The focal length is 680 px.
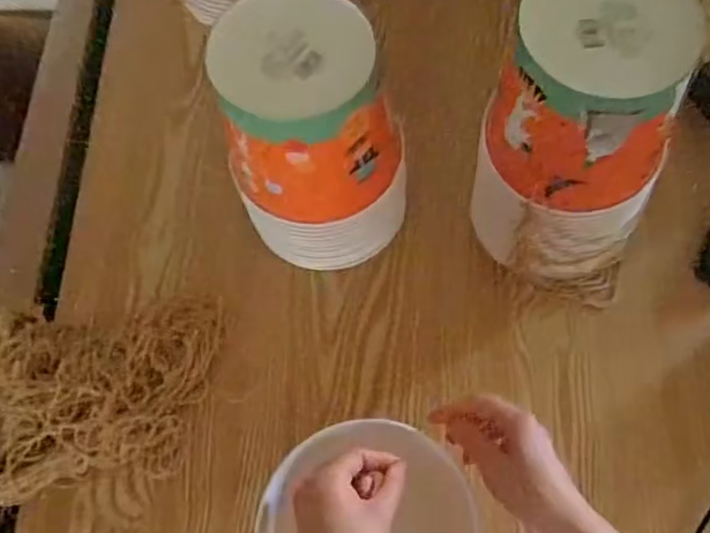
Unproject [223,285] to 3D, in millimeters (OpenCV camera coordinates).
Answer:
(-132, 22, 713)

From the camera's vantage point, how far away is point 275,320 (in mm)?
698

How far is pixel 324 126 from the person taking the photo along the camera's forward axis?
531mm

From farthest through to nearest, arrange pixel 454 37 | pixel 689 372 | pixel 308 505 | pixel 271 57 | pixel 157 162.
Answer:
pixel 454 37 > pixel 157 162 > pixel 689 372 > pixel 271 57 > pixel 308 505

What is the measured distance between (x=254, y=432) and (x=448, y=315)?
0.226 metres

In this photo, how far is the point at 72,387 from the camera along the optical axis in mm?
645

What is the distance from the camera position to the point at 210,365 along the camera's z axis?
677 mm

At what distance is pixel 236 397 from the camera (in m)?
0.664

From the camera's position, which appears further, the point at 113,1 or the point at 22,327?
the point at 113,1

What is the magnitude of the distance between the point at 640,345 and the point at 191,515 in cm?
47.4

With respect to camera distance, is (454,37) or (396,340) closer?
(396,340)

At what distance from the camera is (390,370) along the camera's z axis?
2.204 ft

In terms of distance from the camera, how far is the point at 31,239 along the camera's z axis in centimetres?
76.1

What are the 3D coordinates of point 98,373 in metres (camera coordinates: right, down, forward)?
(-0.235, 0.102, 0.654)

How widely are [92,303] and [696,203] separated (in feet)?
2.114

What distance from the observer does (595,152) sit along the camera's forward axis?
19.51 inches

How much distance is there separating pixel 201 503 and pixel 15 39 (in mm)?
849

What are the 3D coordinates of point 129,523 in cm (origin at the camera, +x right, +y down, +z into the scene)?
(-20.5, 23.8, 63.0)

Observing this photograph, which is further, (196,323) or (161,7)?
(161,7)

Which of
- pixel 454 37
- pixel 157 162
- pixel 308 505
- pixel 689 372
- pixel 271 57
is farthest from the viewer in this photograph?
pixel 454 37

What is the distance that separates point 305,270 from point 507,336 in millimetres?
221

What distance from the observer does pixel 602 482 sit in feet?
1.989

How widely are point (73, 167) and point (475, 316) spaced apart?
1.549 feet
